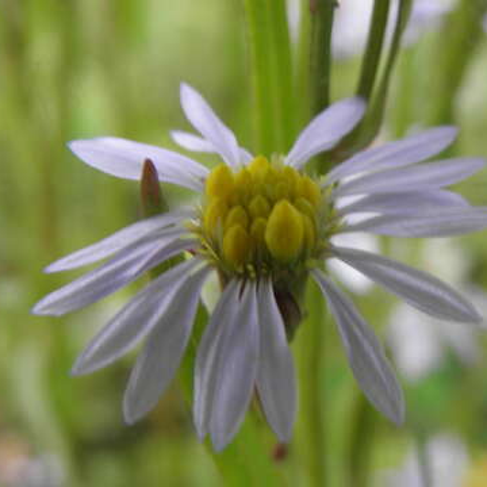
viewer distance to the spot at <434, 177> ... 55 mm
measured distance the spot at <126, 242> to the white ray petal at <236, 369> ... 9 mm
lens-to-white ray petal at <236, 369> distance ... 50 mm
the spot at <126, 242> z distance from camera ... 54 mm
the daisy-like flower at <261, 263> distance to camera ... 58 mm
depth reading for the spot at <375, 114> ... 61 mm
